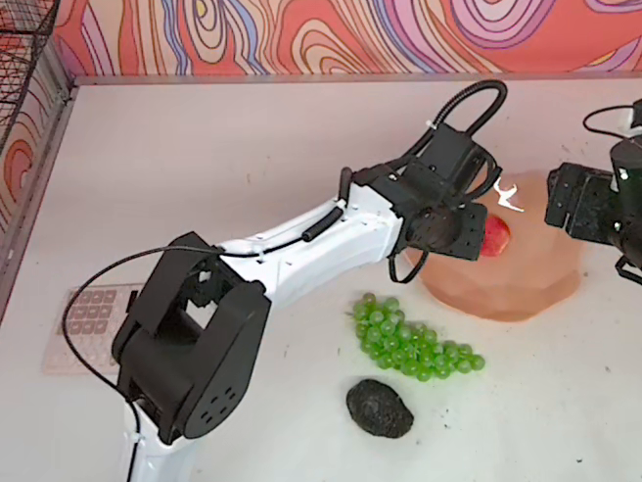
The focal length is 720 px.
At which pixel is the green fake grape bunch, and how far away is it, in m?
(385, 334), 0.878 m
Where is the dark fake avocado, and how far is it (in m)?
(372, 403), 0.828 m
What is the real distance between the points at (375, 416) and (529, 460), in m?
0.190
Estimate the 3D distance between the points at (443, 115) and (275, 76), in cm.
58.6
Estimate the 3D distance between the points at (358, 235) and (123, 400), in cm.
22.3
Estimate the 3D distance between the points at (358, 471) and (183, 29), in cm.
74.3
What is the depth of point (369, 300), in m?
0.927
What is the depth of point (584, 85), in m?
1.258
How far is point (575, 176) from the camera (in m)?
0.697
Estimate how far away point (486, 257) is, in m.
0.983
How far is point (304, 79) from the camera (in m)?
1.274
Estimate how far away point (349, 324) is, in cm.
94.1
